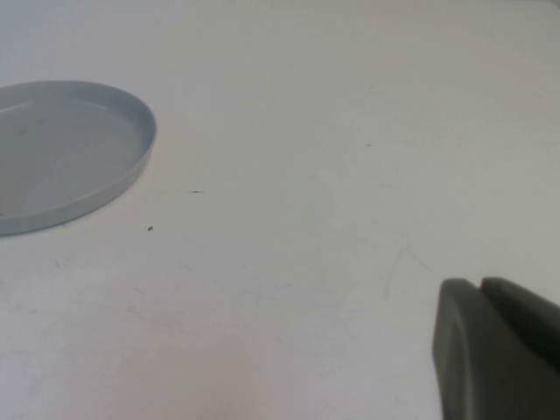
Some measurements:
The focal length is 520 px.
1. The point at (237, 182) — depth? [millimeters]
356 millimeters
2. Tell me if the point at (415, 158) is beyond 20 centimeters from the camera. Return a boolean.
True
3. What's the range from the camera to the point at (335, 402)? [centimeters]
23.6 centimeters
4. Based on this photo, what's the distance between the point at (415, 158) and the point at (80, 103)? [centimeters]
25.8 centimeters
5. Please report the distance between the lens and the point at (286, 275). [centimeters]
29.3 centimeters
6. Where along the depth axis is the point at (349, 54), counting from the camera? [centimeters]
51.8 centimeters
